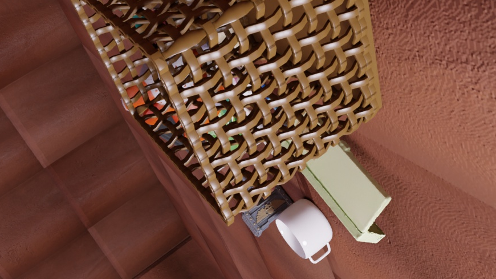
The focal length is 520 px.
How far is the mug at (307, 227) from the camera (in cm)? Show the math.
Edges: (288, 206), (326, 256)
Physical span parallel to the image plane ≈ 11.6 cm
Apparent span = √((326 − 288)² + (256 − 206)²) = 63 px
Distance = focal length × physical span ÷ apparent span = 520 × 11.6 ÷ 63 = 95.7 cm
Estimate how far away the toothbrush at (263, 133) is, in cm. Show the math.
Edges: (269, 116), (269, 153)
Physical span parallel to the image plane ≈ 6.3 cm
Apparent span = 153 − 116 = 37 px
Distance = focal length × physical span ÷ apparent span = 520 × 6.3 ÷ 37 = 88.5 cm
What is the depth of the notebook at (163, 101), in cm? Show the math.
Edges: (207, 43), (150, 125)
Physical span parallel to the image plane ≈ 18.6 cm
Apparent span = √((207 − 150)² + (125 − 43)²) = 100 px
Distance = focal length × physical span ÷ apparent span = 520 × 18.6 ÷ 100 = 96.7 cm
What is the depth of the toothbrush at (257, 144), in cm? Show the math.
Edges: (229, 142), (291, 141)
Physical span parallel to the image plane ≈ 8.9 cm
Apparent span = √((291 − 229)² + (142 − 141)²) = 62 px
Distance = focal length × physical span ÷ apparent span = 520 × 8.9 ÷ 62 = 74.6 cm
